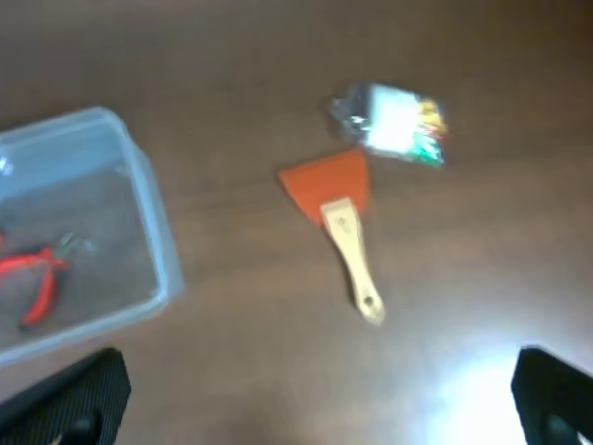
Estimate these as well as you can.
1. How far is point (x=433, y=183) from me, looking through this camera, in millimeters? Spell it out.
four hundred fifty-four millimetres
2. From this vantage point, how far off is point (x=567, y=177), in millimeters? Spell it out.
four hundred fifty-four millimetres
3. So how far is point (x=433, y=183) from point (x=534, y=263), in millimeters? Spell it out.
one hundred forty-five millimetres
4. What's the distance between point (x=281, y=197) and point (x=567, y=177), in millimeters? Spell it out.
three hundred thirty-seven millimetres
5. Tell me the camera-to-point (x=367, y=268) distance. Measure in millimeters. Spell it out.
four hundred forty millimetres
